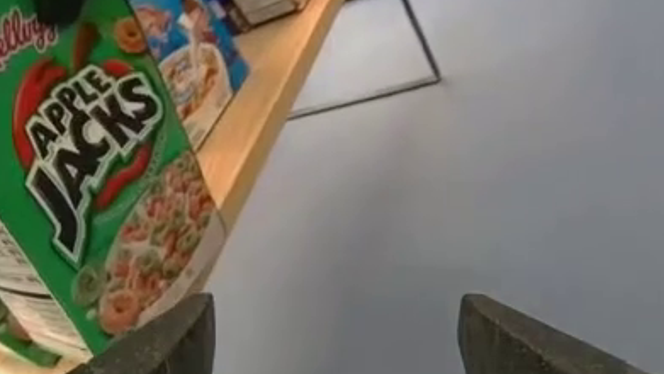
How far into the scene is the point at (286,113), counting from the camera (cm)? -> Looks like 28.7 centimeters.
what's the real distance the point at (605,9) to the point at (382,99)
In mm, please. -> approx 187 millimeters
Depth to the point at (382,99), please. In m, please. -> It's about 0.516 meters away.
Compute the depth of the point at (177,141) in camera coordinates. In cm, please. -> The camera is 19.7 centimeters from the point at (177,141).
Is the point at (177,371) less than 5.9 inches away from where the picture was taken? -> Yes
